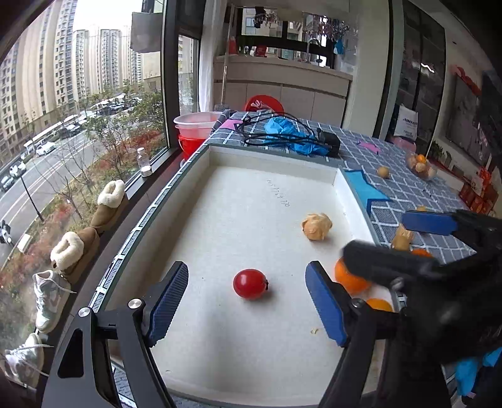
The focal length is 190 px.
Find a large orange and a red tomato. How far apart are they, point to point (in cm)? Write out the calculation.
Large orange: pixel (353, 284), depth ≈ 12.8 cm
Red tomato: pixel (250, 282), depth ≈ 12.7 cm
Gap across the image ≈ 8.2 cm
Depth gap = 12.8 − 12.7 = 0.1 cm
Straight-line distance = √(gap across the image² + depth gap²) = √(8.2² + 0.1²) = 8.2 cm
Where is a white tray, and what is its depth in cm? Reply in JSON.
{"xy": [234, 213], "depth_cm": 21.3}
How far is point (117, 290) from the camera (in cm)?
10.3
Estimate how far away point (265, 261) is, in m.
0.167
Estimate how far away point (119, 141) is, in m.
0.842
